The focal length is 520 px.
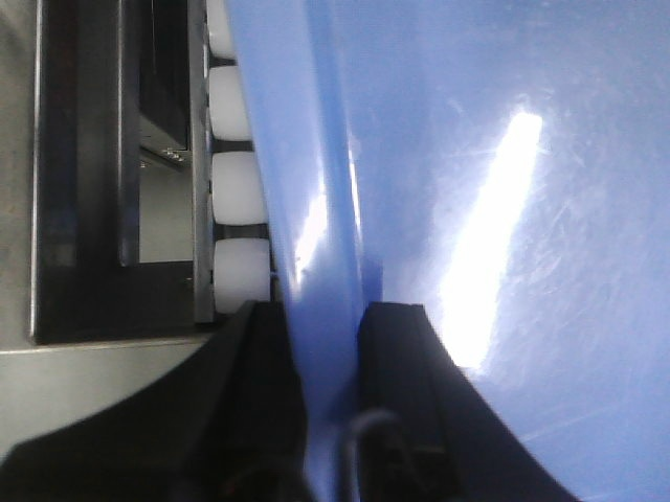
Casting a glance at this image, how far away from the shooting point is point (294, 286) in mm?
98

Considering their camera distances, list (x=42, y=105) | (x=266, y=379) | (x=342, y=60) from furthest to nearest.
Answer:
(x=42, y=105) → (x=342, y=60) → (x=266, y=379)

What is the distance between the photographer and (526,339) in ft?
0.493

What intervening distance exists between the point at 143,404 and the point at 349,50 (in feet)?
0.350

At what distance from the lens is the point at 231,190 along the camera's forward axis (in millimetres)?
195

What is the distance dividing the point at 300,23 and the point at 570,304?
0.110m

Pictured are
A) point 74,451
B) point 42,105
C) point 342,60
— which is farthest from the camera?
point 42,105

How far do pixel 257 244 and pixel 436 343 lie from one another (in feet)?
0.334

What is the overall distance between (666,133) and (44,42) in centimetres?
20.7

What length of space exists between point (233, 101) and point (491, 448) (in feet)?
0.518

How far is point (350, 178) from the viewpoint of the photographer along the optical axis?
0.470ft

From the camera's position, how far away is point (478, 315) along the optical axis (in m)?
0.149

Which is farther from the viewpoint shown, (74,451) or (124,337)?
(124,337)

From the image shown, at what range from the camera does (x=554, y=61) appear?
146 mm

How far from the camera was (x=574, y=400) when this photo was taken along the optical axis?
0.153m

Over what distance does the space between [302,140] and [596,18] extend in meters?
0.103

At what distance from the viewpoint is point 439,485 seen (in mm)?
66

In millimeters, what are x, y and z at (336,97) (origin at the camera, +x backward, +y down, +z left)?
(-141, -36, -4)

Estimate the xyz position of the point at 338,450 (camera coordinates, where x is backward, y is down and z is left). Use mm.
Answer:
(-100, 43, -3)

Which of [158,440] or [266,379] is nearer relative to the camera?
[158,440]

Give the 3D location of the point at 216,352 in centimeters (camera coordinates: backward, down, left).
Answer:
(-9.0, 2.2, 1.9)

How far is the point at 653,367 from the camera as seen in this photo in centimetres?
15.5
